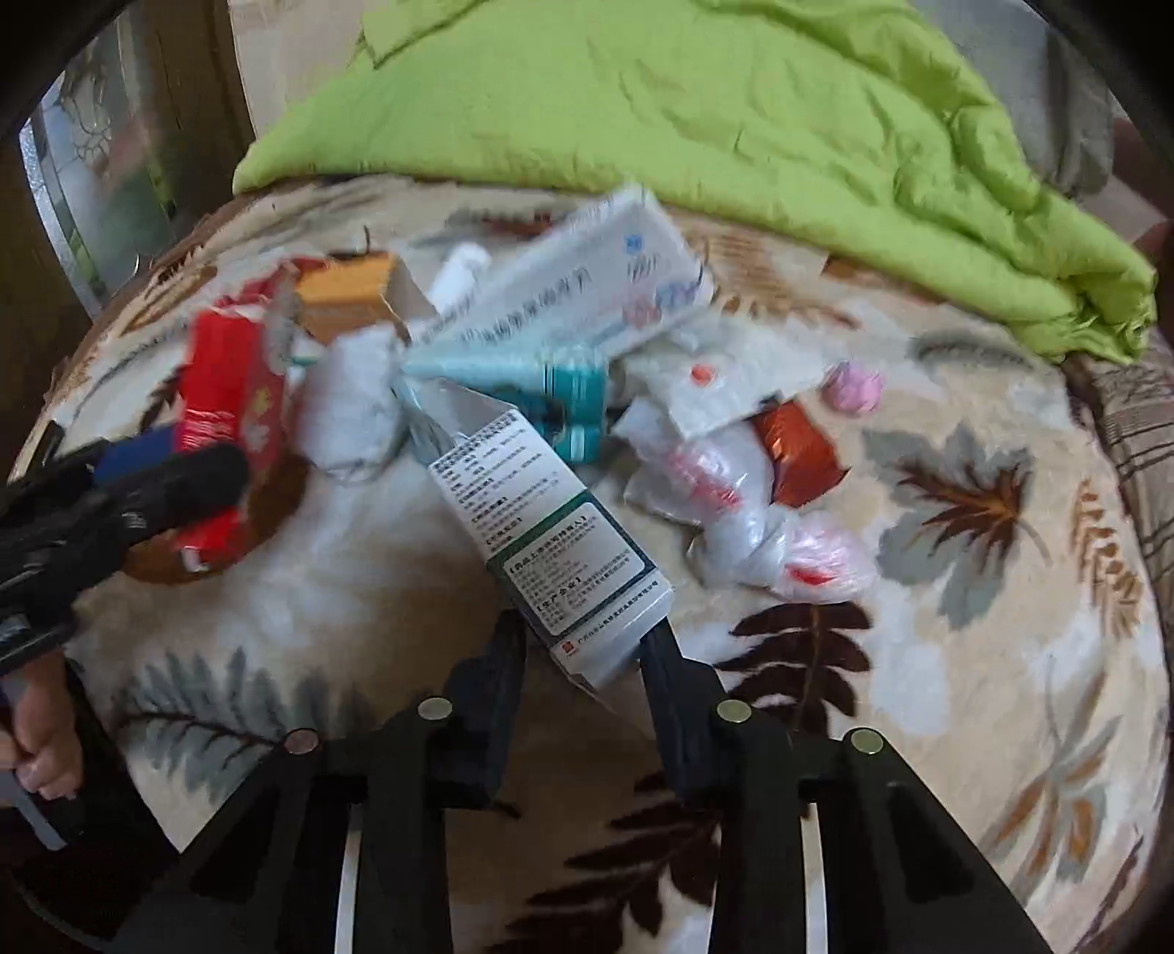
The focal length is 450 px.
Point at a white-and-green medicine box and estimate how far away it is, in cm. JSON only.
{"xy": [551, 535], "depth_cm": 11.9}
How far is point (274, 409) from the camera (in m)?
0.117
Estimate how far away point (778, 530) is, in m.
0.134
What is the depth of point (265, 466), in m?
0.116
